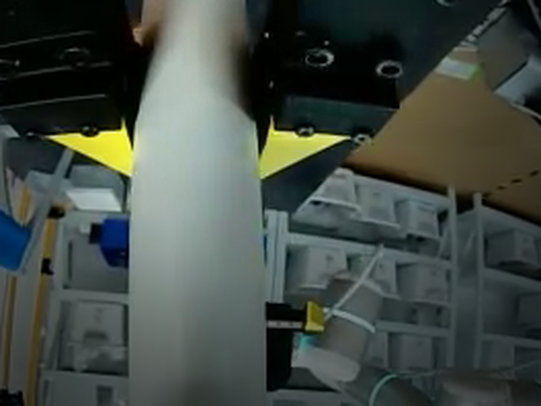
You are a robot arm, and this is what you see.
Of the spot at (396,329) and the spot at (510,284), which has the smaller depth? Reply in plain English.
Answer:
I'd say the spot at (396,329).
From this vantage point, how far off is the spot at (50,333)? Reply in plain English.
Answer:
I'd estimate 2.19 m.
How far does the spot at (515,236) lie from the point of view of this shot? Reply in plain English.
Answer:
I'd say 2.87 m.
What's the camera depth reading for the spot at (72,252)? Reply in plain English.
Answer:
Close to 2.52 m.
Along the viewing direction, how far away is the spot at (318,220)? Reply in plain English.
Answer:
Around 2.60 m.
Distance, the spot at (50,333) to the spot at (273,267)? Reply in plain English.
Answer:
My estimate is 1.34 m.
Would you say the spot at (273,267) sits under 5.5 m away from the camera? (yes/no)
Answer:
yes
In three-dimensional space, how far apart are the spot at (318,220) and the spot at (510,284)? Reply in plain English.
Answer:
approx 1.52 m
